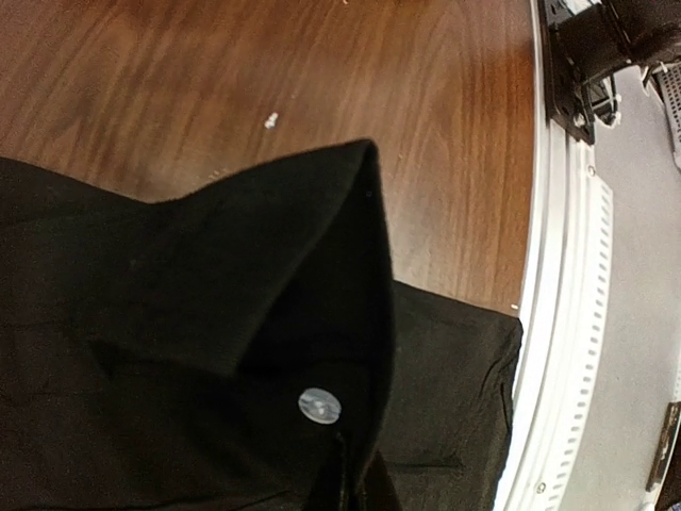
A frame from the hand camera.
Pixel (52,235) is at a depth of 0.113 m.
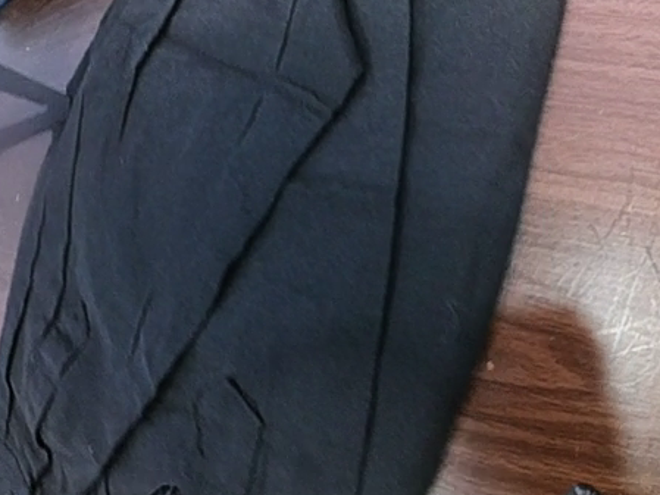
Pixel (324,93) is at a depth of 0.173 m.
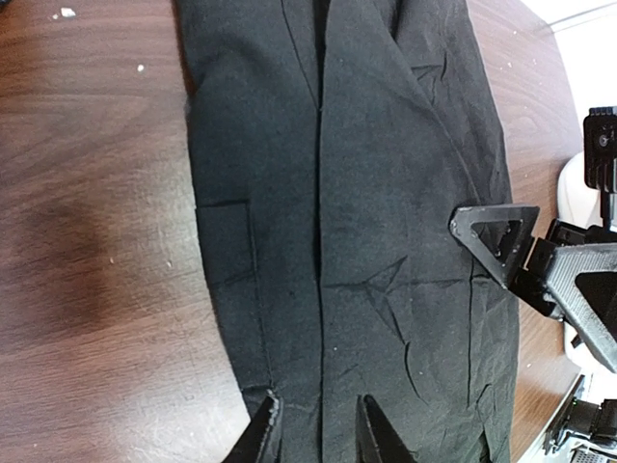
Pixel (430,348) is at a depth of 0.196 m.
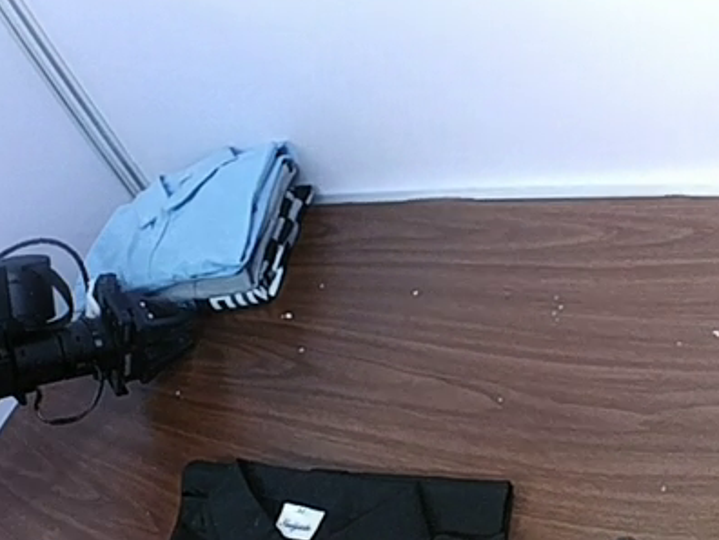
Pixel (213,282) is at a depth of 0.640 m.
